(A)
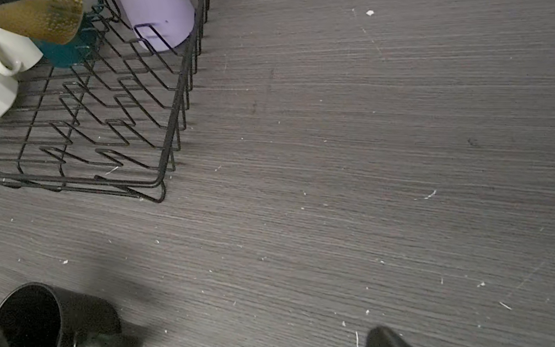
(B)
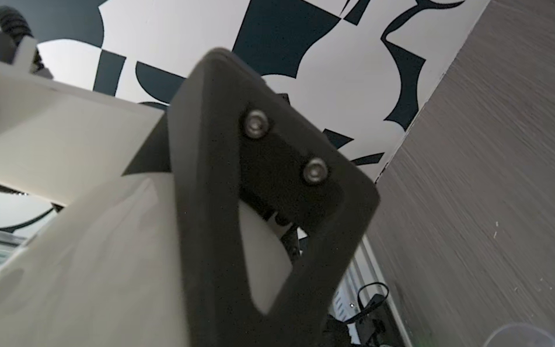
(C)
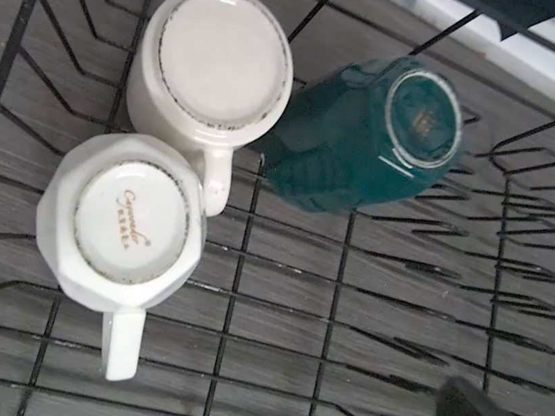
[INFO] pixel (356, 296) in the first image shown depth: 35.1 cm
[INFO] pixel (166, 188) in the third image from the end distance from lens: 41.6 cm
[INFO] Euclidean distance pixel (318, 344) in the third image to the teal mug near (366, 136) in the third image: 17.5 cm
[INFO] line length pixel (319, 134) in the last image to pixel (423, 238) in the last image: 18.5 cm
